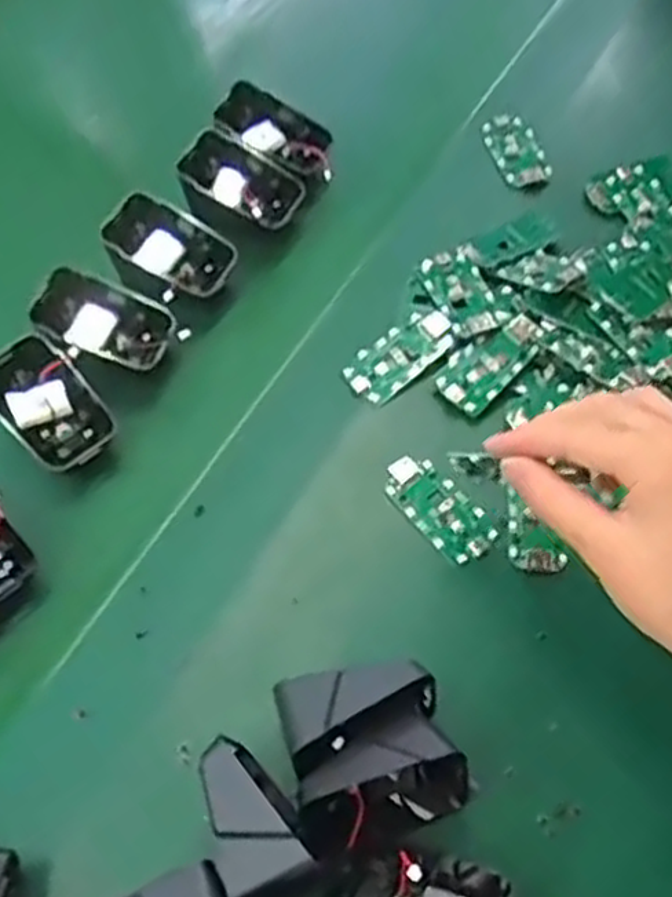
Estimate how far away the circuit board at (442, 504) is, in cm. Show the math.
Edge pixels: (392, 462), (485, 555)
Real size ≈ 6.6 cm
Size in the image = √((485 - 392)² + (555 - 462)²) = 132 px
Focal length ≈ 910 px
Distance from the camera = focal length · real size / size in the image = 910 · 6.6 / 132 = 45.5 cm
